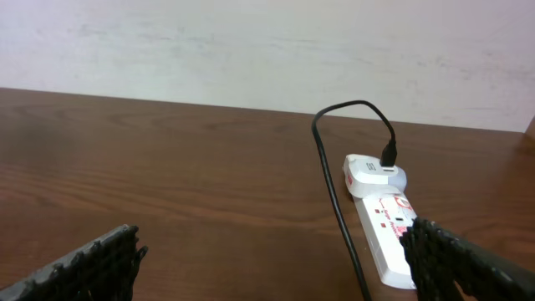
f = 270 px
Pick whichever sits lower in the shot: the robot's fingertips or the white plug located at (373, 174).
the robot's fingertips

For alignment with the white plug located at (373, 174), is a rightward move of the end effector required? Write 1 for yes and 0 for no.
1

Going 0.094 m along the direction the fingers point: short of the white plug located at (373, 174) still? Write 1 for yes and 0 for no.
1

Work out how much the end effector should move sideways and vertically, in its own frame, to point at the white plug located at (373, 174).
right: 0.131 m, then down: 0.095 m

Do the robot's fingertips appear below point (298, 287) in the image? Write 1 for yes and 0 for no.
0

